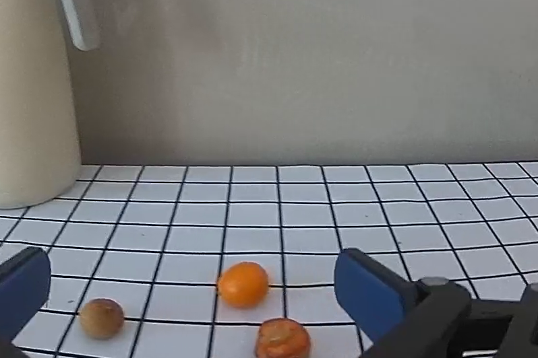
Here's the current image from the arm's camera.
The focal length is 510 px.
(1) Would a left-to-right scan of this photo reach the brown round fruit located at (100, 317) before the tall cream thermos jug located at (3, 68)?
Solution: no
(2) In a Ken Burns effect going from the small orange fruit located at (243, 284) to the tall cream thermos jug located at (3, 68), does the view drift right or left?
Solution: left
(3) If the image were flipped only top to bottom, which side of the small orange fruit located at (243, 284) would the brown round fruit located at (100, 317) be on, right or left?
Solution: left
